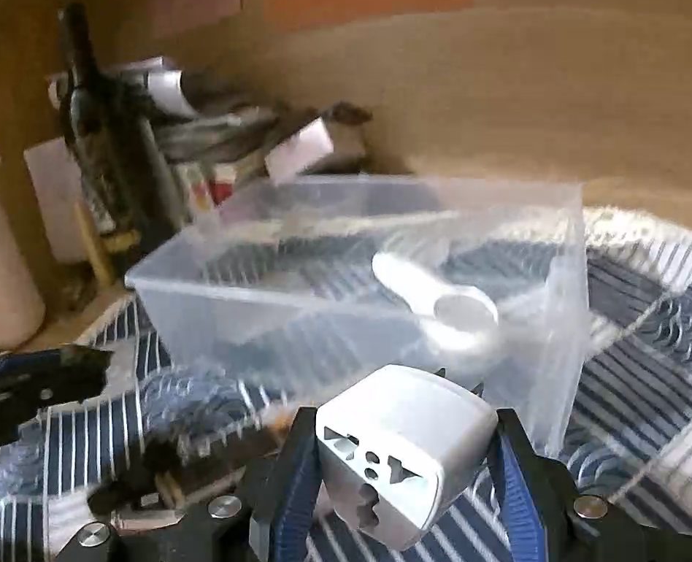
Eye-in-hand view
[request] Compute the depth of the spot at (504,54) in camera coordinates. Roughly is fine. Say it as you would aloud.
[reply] Thirty-four centimetres.
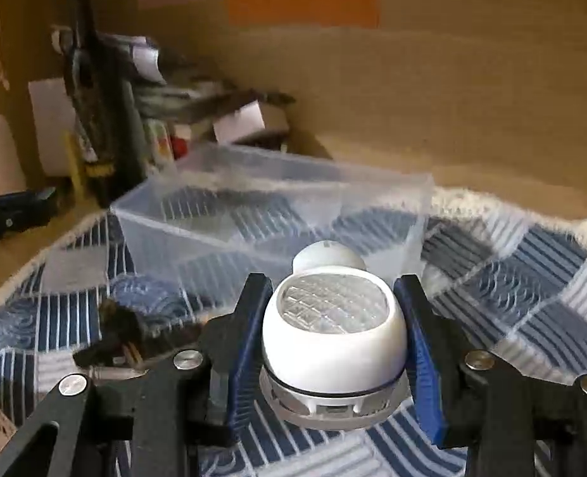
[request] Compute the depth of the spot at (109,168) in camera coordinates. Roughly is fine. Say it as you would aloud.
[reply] Forty-four centimetres.
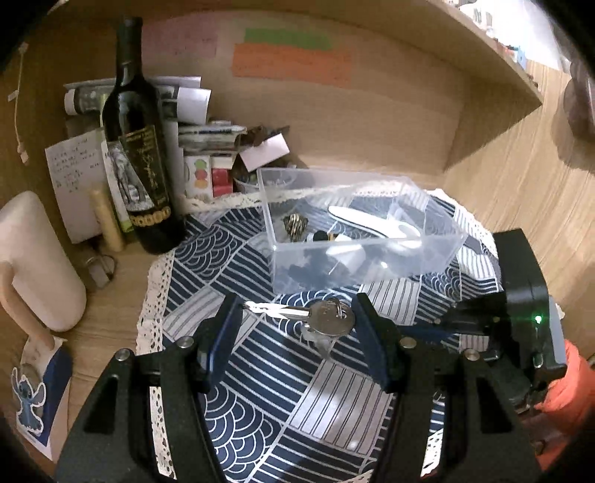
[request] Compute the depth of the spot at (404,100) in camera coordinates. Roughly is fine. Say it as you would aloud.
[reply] Thirty-seven centimetres.
